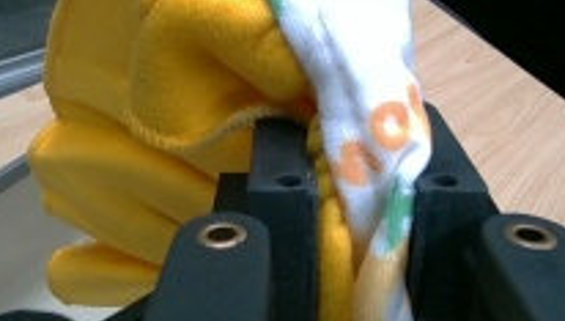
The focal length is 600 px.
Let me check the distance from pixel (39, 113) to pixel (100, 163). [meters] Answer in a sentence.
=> The straight-line distance between pixel (39, 113) and pixel (100, 163) is 0.325 m.
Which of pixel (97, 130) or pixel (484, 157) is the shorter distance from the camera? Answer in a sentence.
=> Comparing pixel (97, 130) and pixel (484, 157), the smaller distance from the camera belongs to pixel (97, 130).
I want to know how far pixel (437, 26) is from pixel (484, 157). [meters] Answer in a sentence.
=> The Euclidean distance from pixel (437, 26) to pixel (484, 157) measures 0.168 m.
